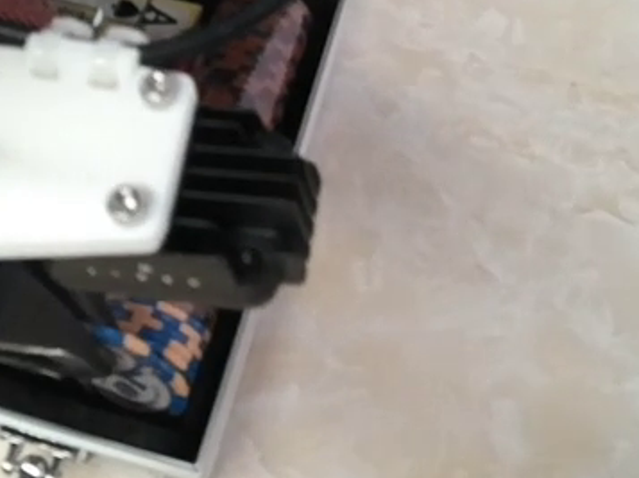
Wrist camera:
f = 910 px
The camera sees the point at (557,321) at a depth of 0.352 m.
Checking the point at (38,131) against the point at (441,138), the one with less depth is the point at (38,131).
The distance from the camera to the point at (537,147) comes out to 0.386 m.
The point at (632,247) is more remote from the camera than the point at (120,273) by 0.205 m.
The camera depth at the point at (380,185) is 0.368 m.
